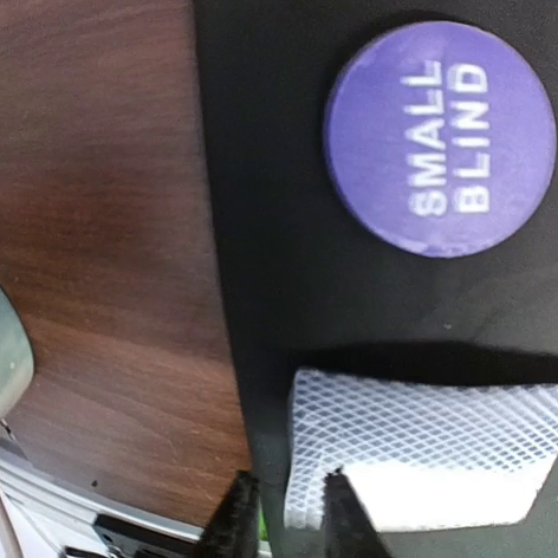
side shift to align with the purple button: Right by 0.027 m
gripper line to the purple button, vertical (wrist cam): Up by 0.086 m
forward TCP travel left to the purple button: 0.011 m
